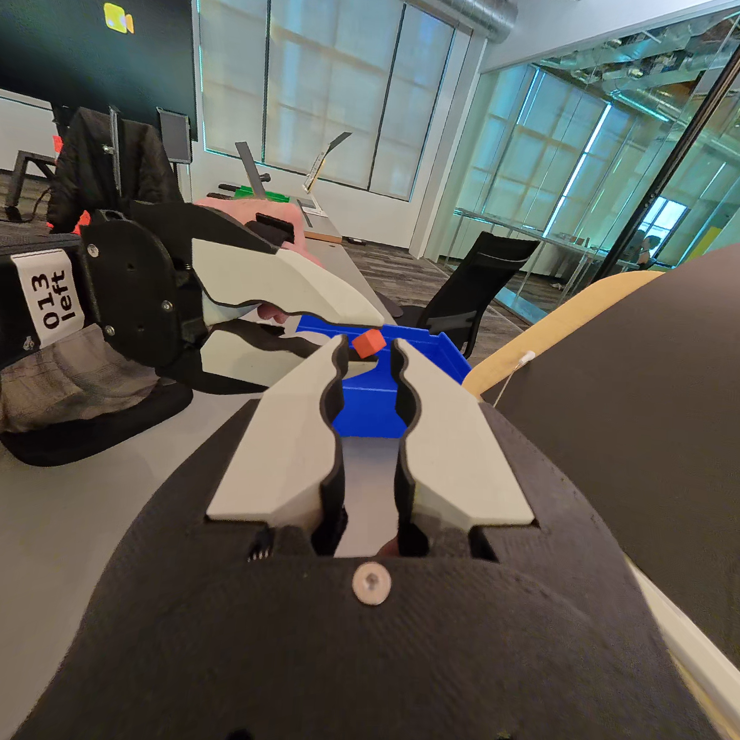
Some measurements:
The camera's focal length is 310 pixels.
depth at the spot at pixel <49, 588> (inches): 9.9
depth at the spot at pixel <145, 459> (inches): 14.4
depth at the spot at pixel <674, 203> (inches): 168.9
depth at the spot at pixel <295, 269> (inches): 5.3
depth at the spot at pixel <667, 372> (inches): 9.7
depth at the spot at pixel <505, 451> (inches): 3.1
